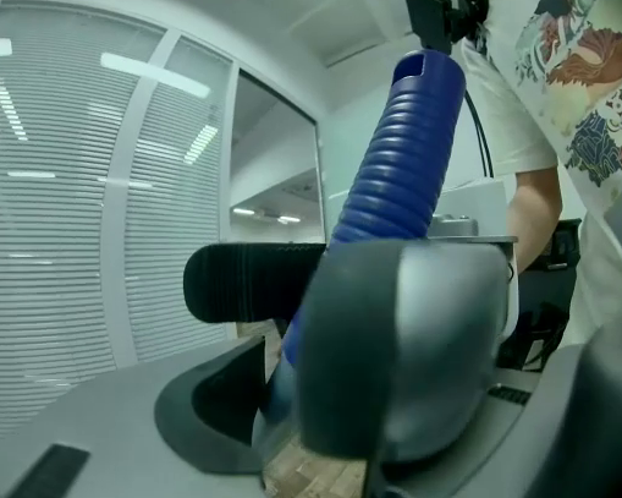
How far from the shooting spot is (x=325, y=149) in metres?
1.588

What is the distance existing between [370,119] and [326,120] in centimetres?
46.1

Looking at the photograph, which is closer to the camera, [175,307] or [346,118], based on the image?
[175,307]

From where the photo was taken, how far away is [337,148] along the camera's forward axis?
1513mm

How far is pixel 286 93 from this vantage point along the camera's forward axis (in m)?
1.258

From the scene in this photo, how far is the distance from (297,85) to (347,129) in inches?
26.32

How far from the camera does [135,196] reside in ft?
1.706

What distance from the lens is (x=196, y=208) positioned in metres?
0.731

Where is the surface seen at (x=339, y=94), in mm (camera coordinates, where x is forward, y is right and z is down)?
(1920, 386, -1947)

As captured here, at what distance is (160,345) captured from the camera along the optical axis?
551 mm

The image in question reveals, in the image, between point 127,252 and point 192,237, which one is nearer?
point 127,252

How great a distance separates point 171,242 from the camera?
25.15 inches

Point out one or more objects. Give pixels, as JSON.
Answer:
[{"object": "handle", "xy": [401, 153]}]

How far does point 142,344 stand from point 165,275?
11.40 inches

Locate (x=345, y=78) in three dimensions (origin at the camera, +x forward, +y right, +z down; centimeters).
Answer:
(186.4, 48.1, -219.5)

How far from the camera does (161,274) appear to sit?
1.964ft

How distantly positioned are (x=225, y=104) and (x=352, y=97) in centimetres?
171.3

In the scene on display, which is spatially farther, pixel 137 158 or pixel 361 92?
pixel 361 92
